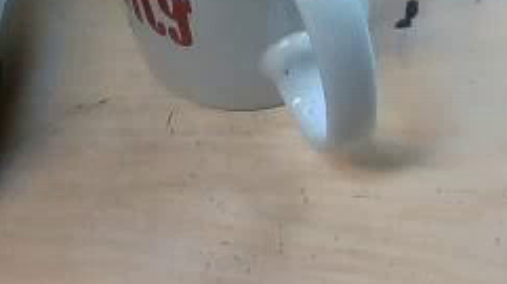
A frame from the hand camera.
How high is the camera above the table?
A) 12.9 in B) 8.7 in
A

